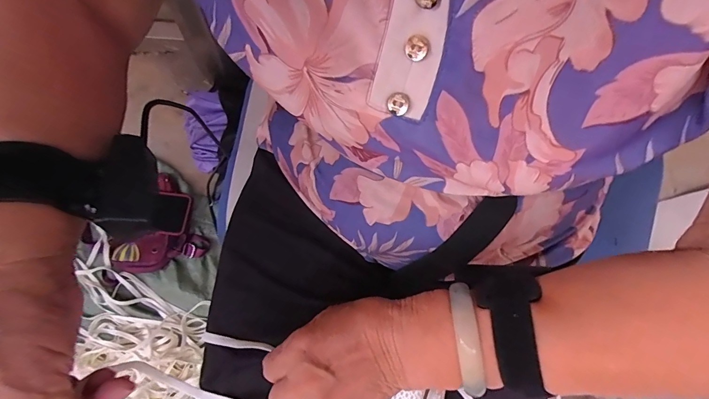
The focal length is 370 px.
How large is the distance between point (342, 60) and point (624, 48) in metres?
0.128

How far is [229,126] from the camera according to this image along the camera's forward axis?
0.755 metres

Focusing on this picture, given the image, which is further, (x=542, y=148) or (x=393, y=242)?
(x=393, y=242)

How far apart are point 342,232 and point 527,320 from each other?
17.7 cm

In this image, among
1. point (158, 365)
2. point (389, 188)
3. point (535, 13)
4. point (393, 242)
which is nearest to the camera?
point (535, 13)

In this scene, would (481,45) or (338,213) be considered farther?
(338,213)

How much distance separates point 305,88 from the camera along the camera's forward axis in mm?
226

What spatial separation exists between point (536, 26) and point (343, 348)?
0.207m

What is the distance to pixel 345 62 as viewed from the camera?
0.204 meters

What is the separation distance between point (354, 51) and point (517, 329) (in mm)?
175

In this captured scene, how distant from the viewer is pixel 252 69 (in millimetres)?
244

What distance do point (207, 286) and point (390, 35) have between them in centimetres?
64.8

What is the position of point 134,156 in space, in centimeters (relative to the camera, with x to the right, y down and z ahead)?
(-15.6, -3.1, 26.2)

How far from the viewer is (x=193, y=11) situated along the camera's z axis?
0.637 meters

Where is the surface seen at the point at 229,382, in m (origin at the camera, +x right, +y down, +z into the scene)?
(-0.108, 0.158, 0.321)

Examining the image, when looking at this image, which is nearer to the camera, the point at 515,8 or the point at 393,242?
the point at 515,8

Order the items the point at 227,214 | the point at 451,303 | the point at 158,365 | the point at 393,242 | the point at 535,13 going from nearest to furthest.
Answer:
1. the point at 535,13
2. the point at 451,303
3. the point at 393,242
4. the point at 227,214
5. the point at 158,365

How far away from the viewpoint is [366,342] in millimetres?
239

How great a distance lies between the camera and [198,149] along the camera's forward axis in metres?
0.785

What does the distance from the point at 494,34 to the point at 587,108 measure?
0.054m

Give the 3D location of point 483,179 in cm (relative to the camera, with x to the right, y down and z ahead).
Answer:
(7.8, -1.2, 22.3)

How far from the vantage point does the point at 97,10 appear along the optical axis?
0.796 ft

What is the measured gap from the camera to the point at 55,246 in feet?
0.710
